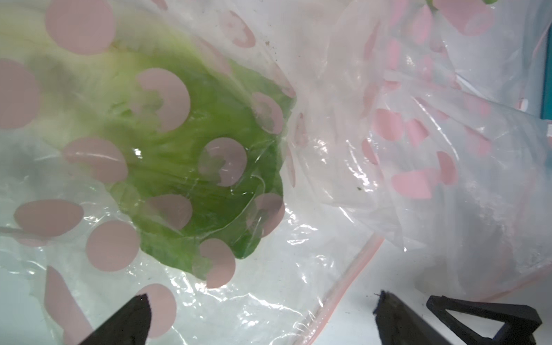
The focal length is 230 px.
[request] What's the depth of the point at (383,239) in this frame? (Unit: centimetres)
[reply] 26.1
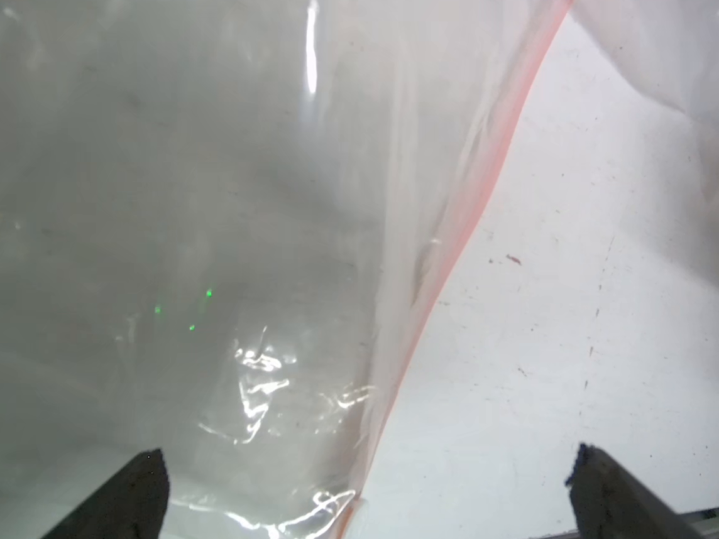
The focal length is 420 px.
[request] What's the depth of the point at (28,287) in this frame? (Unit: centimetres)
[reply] 9.7
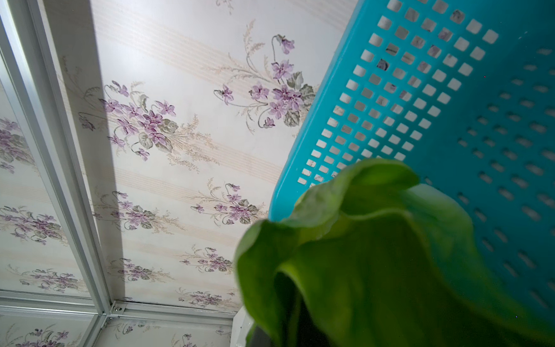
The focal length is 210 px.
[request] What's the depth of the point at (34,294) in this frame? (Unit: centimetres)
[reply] 63.6
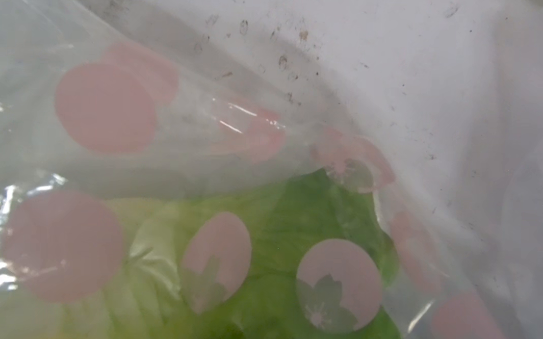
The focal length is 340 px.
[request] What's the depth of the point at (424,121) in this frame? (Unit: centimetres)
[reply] 17.5
